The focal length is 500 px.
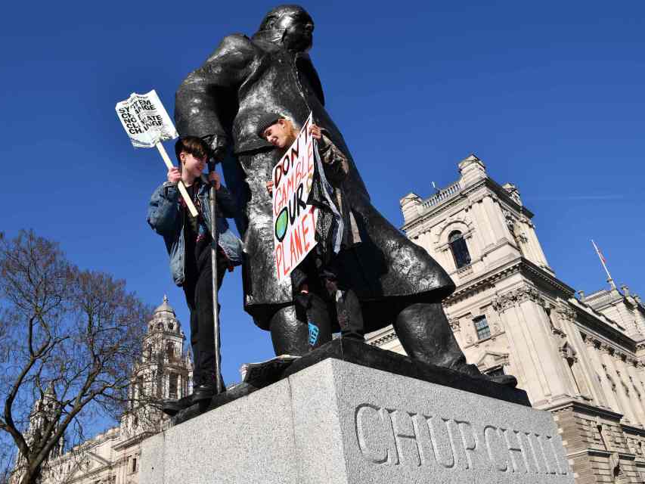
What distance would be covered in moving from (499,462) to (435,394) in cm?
44

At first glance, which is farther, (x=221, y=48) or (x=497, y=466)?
(x=221, y=48)

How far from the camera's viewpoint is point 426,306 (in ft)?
8.55

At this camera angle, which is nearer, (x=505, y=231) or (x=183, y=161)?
(x=183, y=161)

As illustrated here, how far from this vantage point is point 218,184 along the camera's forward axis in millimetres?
2737

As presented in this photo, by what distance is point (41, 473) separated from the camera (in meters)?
15.0

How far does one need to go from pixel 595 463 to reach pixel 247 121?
3058 centimetres

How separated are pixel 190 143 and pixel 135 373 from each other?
15.7 meters

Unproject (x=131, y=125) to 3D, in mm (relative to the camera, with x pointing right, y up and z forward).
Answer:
(-1200, 736, 3139)

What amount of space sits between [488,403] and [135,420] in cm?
1634

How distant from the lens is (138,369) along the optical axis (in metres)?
16.7

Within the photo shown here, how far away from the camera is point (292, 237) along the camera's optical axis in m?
2.32

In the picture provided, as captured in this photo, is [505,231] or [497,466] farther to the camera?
[505,231]

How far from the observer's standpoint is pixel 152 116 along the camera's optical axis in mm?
3158

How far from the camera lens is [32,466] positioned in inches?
537

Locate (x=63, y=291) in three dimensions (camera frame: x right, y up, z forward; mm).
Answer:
(-8622, -1649, 16562)

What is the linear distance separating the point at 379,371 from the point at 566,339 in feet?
106

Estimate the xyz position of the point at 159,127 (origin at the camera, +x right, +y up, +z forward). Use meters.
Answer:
(-1.03, 0.72, 3.16)

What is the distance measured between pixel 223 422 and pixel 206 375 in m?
0.50

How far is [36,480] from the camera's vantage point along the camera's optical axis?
14837 millimetres

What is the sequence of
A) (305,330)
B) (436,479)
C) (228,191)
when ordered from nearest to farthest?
1. (436,479)
2. (305,330)
3. (228,191)

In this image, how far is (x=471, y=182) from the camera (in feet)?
110

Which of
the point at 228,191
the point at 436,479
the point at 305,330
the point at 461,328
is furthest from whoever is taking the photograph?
the point at 461,328
